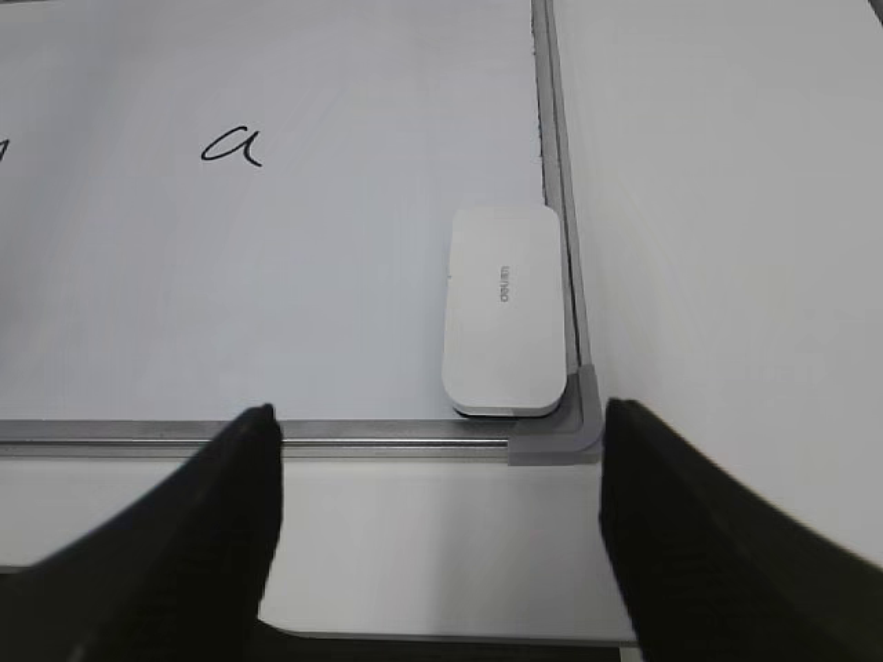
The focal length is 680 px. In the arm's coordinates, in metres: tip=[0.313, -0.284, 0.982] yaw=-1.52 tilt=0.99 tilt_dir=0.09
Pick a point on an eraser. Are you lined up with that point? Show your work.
Eraser: pixel (507, 311)
Spot straight below the gripper: (458, 618)
Error right in the picture ≈ 0.029 m
Error up in the picture ≈ 0.138 m
Picture right, in the arm's axes = (cos(yaw), sin(yaw)) = (cos(-1.52), sin(-1.52)) = (0.051, -0.999)
Picture up, in the arm's axes = (-sin(yaw), cos(yaw)) = (0.999, 0.051)
Move = error right × picture right + error up × picture up = 0.029 × (0.051, -0.999) + 0.138 × (0.999, 0.051) = (0.139, -0.022) m
Goal = tip + move = (0.313, -0.284) + (0.139, -0.022) = (0.452, -0.306) m
Distance to move = √(0.139² + (-0.022)²) = 0.141 m
Lined up (within 0.02 m)? 0.141 ≥ 0.02, so no
